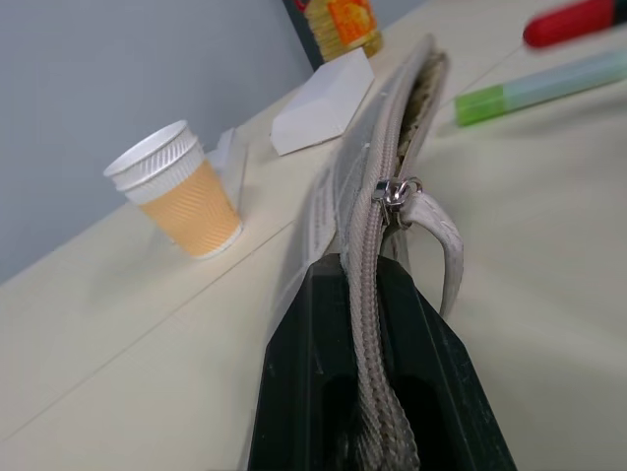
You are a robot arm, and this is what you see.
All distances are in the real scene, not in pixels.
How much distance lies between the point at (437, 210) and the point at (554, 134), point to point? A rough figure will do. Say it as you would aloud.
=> twenty-one centimetres
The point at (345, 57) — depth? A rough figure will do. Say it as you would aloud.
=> forty-nine centimetres
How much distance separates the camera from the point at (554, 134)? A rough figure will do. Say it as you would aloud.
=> twenty-four centimetres
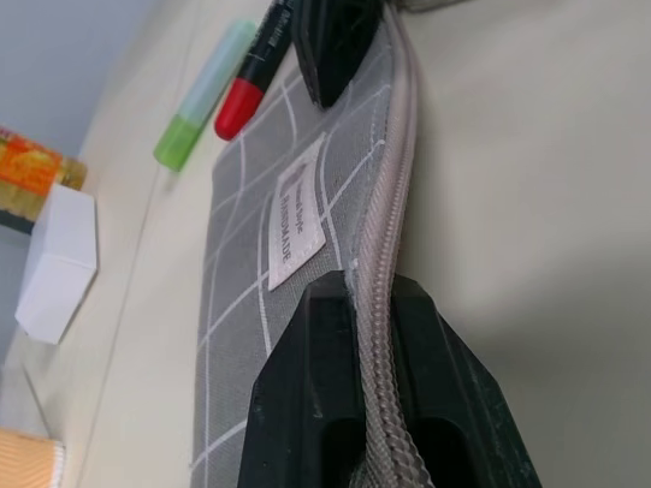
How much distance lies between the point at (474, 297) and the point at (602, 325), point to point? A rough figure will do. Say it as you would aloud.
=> three centimetres
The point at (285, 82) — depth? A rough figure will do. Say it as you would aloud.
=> twenty-four centimetres
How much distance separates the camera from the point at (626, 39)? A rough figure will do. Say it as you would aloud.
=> eleven centimetres
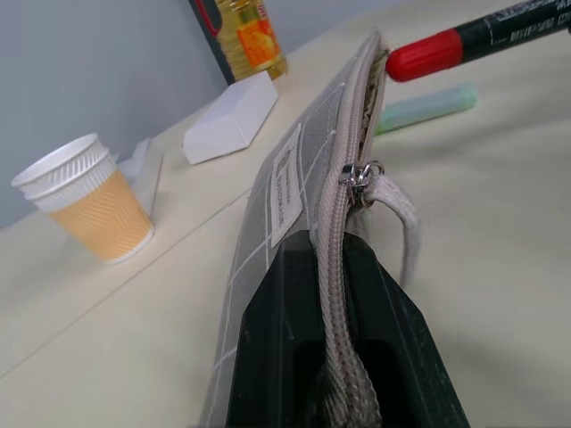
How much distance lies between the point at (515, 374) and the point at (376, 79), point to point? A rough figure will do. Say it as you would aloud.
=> twelve centimetres
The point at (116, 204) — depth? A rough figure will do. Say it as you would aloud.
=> thirty centimetres
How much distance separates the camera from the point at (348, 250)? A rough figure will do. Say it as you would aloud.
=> eight centimetres
